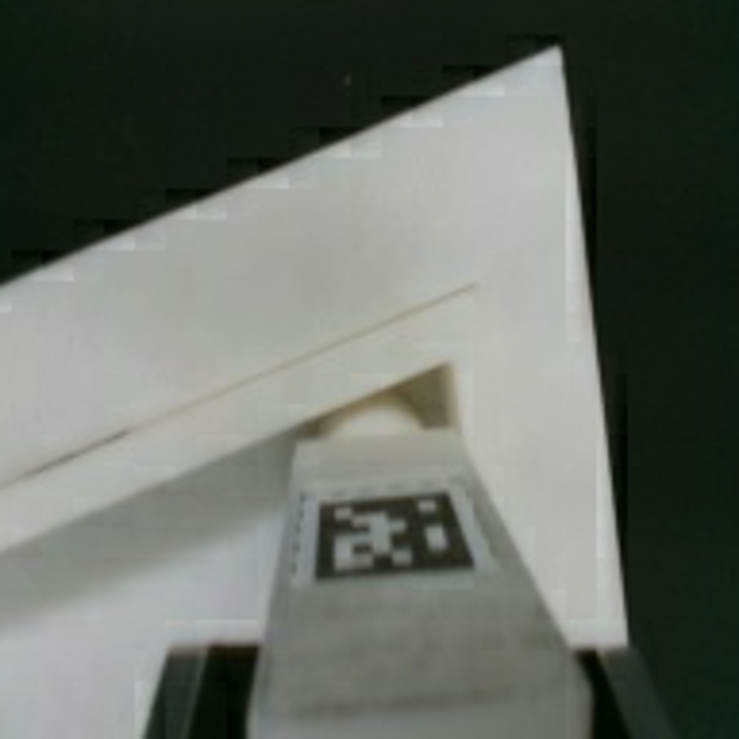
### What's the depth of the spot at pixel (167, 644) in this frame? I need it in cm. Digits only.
14.6

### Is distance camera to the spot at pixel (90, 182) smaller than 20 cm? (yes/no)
Yes

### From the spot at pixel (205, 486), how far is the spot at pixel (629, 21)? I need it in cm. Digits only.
11.5

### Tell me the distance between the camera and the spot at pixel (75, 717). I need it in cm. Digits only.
14.7

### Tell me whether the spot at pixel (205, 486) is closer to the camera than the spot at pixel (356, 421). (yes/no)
No

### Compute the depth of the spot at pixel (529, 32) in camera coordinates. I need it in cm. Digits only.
13.9

